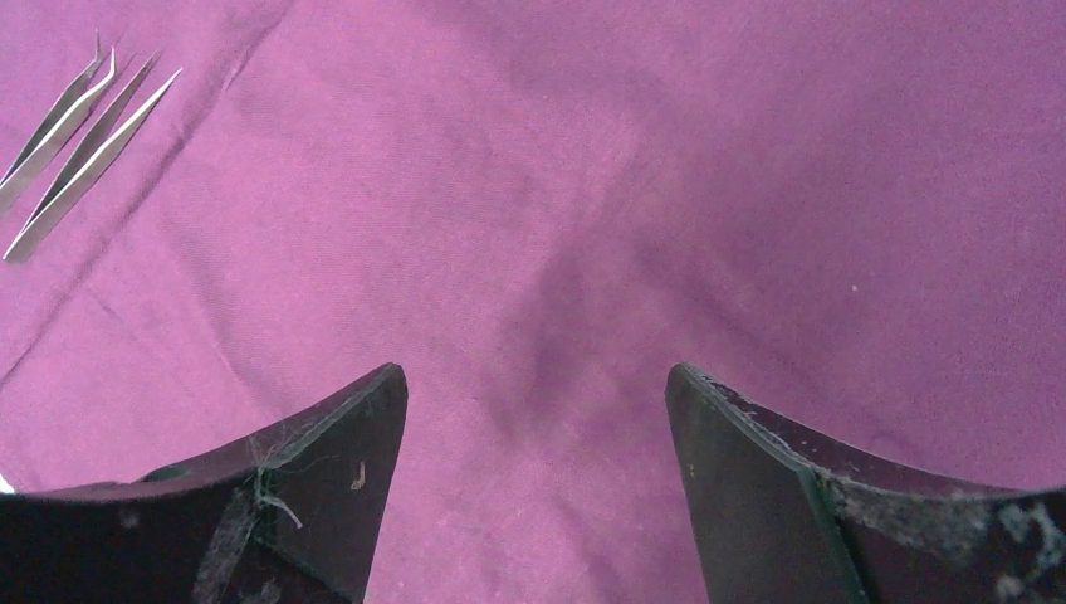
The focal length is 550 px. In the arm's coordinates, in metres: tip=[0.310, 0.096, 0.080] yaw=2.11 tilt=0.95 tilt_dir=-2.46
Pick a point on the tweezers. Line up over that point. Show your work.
Tweezers: pixel (101, 145)
Where the gripper would land: (571, 363)
Error right in the picture ~ -0.235 m
Error up in the picture ~ 0.107 m
Picture right, in the arm's axes = (cos(yaw), sin(yaw)) = (cos(2.11), sin(2.11)) = (-0.513, 0.858)
Picture up, in the arm's axes = (-sin(yaw), cos(yaw)) = (-0.858, -0.513)
Move = error right * picture right + error up * picture up = -0.235 * (-0.513, 0.858) + 0.107 * (-0.858, -0.513) = (0.029, -0.257) m
Goal = tip + move = (0.310, 0.096) + (0.029, -0.257) = (0.339, -0.161) m
Length of the move = sqrt(0.029**2 + (-0.257)**2) = 0.259 m
Lined up before the move (within 0.02 m)? 0.259 >= 0.02, so no
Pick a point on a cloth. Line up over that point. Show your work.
Cloth: pixel (534, 198)
Where the gripper would land: (571, 363)
Error right in the picture ~ -0.014 m
Error up in the picture ~ 0.069 m
Picture right, in the arm's axes = (cos(yaw), sin(yaw)) = (cos(2.11), sin(2.11)) = (-0.513, 0.858)
Picture up, in the arm's axes = (-sin(yaw), cos(yaw)) = (-0.858, -0.513)
Move = error right * picture right + error up * picture up = -0.014 * (-0.513, 0.858) + 0.069 * (-0.858, -0.513) = (-0.052, -0.047) m
Goal = tip + move = (0.310, 0.096) + (-0.052, -0.047) = (0.258, 0.049) m
Length of the move = sqrt((-0.052)**2 + (-0.047)**2) = 0.070 m
Lined up before the move (within 0.02 m)? 0.070 >= 0.02, so no
